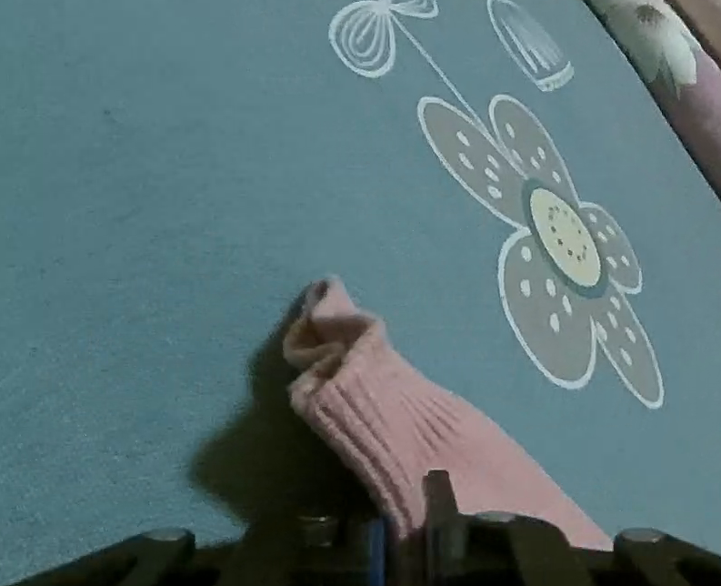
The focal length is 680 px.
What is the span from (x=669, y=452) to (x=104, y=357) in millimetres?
237

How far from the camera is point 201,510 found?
0.391 ft

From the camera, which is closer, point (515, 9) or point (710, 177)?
point (515, 9)

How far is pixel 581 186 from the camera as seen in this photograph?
0.350m

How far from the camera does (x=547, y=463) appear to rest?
0.202 meters

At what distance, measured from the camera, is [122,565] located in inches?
3.19

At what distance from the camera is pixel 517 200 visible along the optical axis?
284 millimetres

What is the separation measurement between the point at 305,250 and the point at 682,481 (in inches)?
7.70

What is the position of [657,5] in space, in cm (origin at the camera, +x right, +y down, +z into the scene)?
(35.1, -35.2, 71.0)

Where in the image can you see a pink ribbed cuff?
(360, 386)

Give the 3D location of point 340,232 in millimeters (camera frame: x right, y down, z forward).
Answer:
(-6, -17, 191)

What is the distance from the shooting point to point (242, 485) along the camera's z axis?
0.420ft

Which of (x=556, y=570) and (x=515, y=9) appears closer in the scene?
(x=556, y=570)

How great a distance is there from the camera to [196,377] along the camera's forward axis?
0.442 ft

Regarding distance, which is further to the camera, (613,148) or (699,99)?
(699,99)

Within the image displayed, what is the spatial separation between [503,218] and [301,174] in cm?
10.5

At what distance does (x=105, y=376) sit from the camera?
0.121m

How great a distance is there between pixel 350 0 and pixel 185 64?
4.91 inches
